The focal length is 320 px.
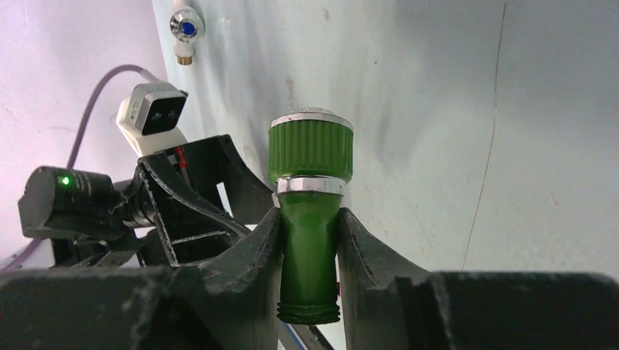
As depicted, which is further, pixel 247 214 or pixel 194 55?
pixel 194 55

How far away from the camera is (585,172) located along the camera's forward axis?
0.363 feet

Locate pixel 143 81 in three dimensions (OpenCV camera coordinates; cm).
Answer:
(-36.3, -20.3, 67.1)

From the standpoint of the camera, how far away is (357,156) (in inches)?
8.45

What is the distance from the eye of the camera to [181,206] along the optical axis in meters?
0.27

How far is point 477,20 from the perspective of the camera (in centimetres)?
12.6

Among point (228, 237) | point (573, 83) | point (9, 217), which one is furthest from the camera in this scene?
point (9, 217)

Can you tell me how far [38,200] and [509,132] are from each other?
349 mm

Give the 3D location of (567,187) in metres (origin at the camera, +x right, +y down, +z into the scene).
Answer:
(0.096, 0.005, 0.117)

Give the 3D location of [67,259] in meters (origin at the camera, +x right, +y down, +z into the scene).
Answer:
(-0.260, 0.089, 0.330)

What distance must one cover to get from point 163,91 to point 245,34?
0.09 metres

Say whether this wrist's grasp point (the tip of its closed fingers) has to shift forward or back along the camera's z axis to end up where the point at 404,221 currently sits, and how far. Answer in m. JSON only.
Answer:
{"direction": "forward", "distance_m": 0.045}

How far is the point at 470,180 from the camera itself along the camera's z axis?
0.15m

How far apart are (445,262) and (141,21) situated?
0.71 meters

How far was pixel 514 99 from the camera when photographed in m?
0.12

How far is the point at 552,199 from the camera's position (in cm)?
12.2

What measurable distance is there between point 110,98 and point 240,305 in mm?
743

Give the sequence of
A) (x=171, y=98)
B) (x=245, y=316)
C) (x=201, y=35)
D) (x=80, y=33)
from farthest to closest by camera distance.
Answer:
(x=80, y=33) > (x=201, y=35) > (x=171, y=98) > (x=245, y=316)

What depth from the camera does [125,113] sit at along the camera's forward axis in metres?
0.28

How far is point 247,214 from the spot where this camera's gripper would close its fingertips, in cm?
20.5

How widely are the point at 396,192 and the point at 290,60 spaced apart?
5.34 inches

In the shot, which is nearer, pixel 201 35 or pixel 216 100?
pixel 201 35

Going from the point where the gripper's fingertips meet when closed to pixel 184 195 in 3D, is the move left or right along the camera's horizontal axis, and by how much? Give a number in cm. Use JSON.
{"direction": "left", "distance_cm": 10.4}

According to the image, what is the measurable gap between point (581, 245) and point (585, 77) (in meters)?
0.06

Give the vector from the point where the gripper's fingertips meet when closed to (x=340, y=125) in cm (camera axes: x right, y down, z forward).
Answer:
(1.2, -3.8, -2.1)

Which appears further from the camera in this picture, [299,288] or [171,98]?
[171,98]

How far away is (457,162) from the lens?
152 mm
